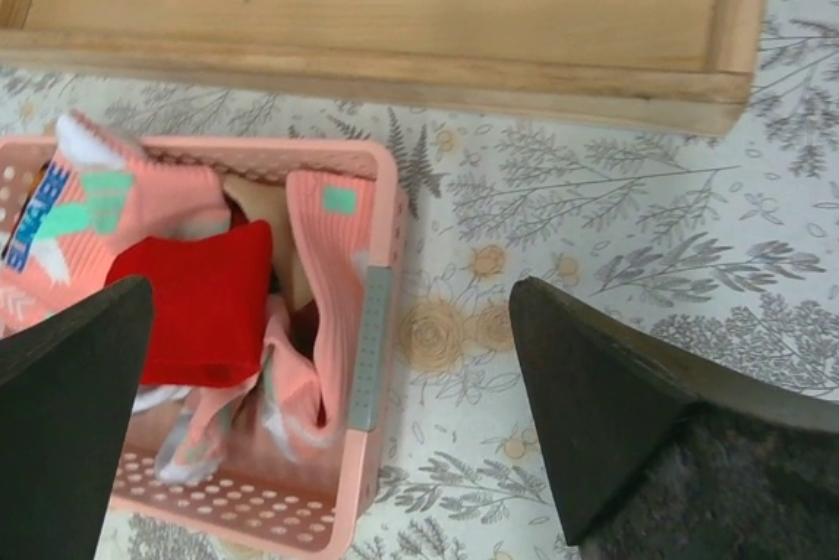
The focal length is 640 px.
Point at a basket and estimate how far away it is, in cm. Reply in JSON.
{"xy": [283, 507], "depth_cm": 35.4}
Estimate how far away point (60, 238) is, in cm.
41.4
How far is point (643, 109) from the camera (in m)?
0.329
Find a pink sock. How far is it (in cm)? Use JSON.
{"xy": [330, 197], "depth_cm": 36.9}
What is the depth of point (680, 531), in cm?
7.7
